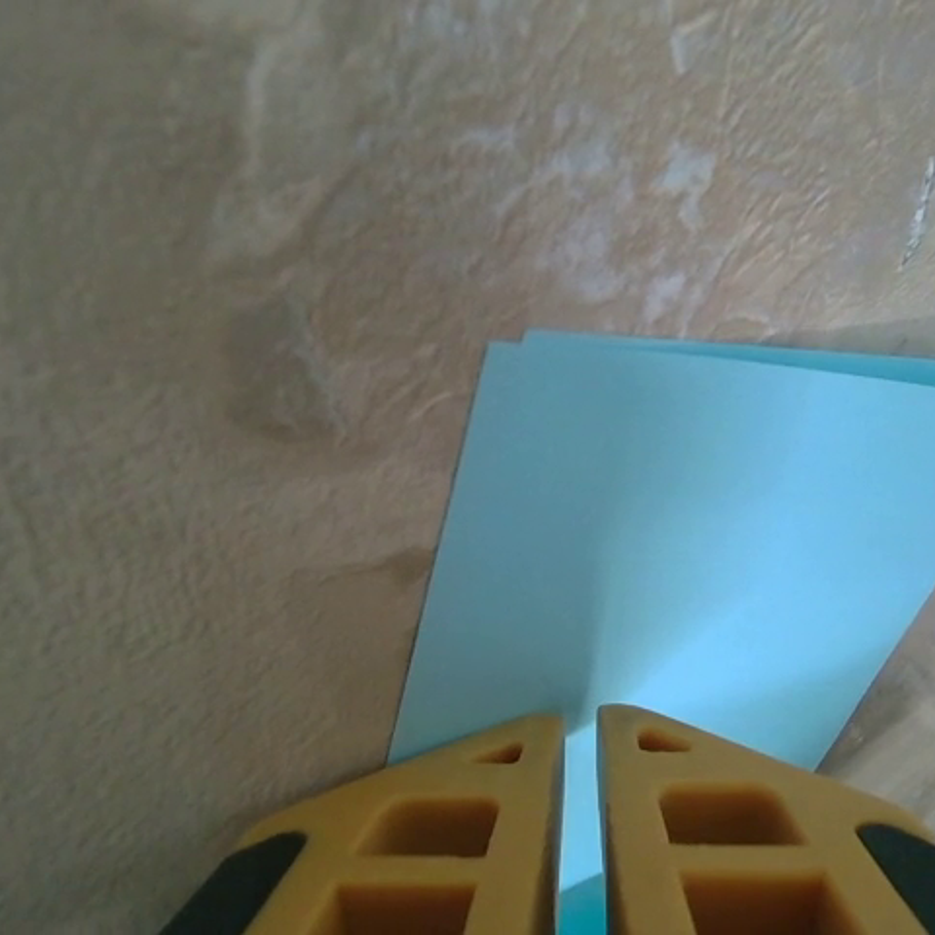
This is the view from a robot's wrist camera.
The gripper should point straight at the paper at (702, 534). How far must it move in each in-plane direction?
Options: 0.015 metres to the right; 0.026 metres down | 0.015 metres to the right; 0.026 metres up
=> 0.015 metres to the right; 0.026 metres up
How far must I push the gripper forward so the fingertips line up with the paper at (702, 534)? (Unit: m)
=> 0.006 metres
